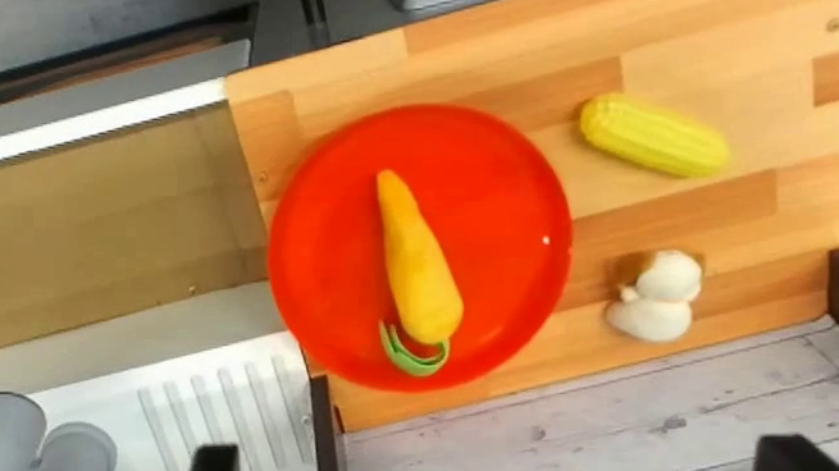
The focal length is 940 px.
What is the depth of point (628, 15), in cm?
53.2
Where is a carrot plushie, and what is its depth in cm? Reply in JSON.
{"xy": [418, 260], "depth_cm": 54.0}
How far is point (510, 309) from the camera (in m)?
0.580
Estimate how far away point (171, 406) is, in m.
0.647
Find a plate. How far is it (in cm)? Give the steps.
Location: (507, 229)
Edges: (269, 248), (570, 248)
Span in the image = 570 - 269 = 301 px
Physical span ≈ 18.0 cm
Depth = focal length · physical span / span in the image = 940 · 18.0 / 301 = 56.2 cm
